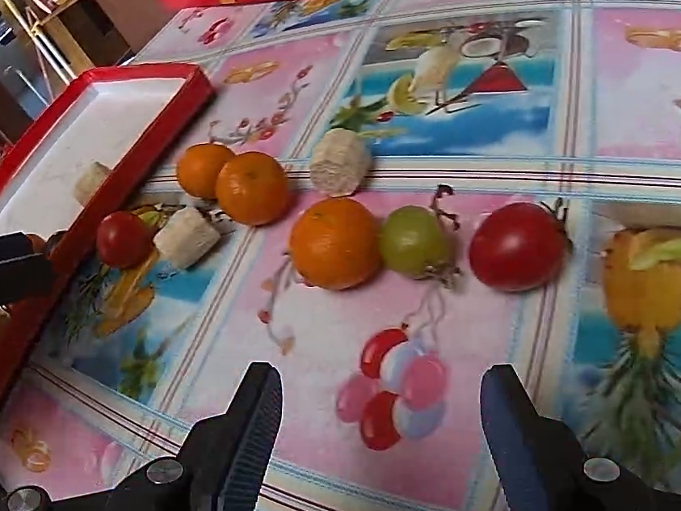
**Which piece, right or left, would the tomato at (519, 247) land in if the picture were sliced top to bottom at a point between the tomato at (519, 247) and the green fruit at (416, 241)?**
Right

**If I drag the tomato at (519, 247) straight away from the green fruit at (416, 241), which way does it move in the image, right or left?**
Right

